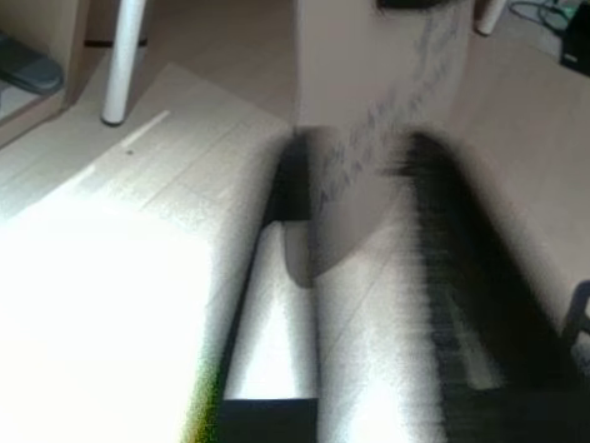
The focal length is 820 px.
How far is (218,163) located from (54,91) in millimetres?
324

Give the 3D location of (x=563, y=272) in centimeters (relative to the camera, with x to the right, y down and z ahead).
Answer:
(52.1, 10.0, 160.5)

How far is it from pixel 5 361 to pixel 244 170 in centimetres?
60.2

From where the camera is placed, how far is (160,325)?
4.031 ft

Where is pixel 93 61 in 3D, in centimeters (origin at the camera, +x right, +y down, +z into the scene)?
(-41.8, -32.4, 163.7)

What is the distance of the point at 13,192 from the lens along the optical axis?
1.322 meters

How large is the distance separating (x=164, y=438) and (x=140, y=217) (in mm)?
412

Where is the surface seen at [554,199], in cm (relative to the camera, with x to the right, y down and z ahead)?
(55.9, -4.7, 177.5)

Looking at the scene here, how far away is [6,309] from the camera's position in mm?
1165

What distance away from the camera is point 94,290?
1.234 meters

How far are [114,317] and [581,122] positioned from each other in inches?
53.85

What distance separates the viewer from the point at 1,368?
3.594 feet

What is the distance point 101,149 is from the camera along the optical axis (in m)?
1.461

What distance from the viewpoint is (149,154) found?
4.884ft

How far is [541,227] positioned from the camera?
168.8 cm

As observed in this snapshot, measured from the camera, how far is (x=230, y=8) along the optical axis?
1.953 m
